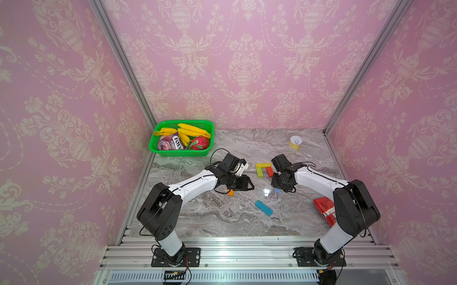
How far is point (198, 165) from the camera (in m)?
1.059
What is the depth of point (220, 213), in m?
0.880
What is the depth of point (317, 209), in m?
0.870
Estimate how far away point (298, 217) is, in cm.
86.3
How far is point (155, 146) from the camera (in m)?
1.076
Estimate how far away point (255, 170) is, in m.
1.023
